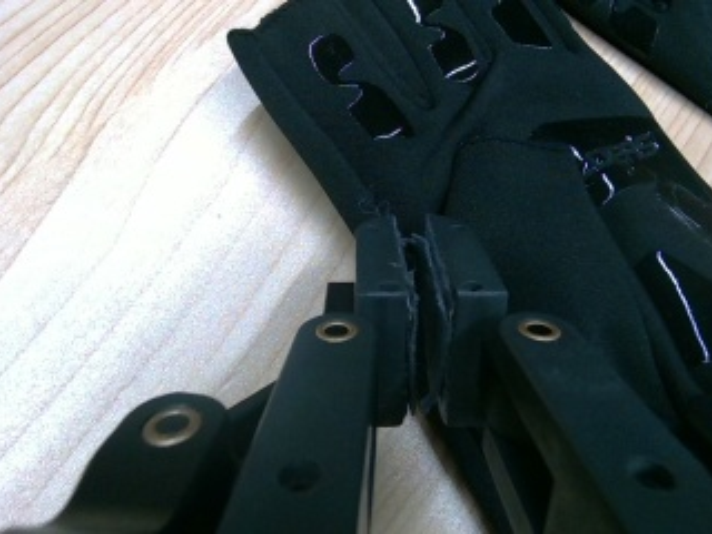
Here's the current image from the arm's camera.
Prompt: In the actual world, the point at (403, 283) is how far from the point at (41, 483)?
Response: 7.7 cm.

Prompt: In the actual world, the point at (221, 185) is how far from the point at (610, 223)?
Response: 9.1 cm.

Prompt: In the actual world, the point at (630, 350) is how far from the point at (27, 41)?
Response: 16.1 cm.

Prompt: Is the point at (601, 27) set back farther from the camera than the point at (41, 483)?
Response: Yes.

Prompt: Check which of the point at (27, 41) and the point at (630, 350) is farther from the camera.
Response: The point at (27, 41).

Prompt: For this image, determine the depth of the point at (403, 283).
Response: 8.1 cm.

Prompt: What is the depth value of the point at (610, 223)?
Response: 10.6 cm.

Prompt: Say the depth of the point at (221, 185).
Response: 11.8 cm.

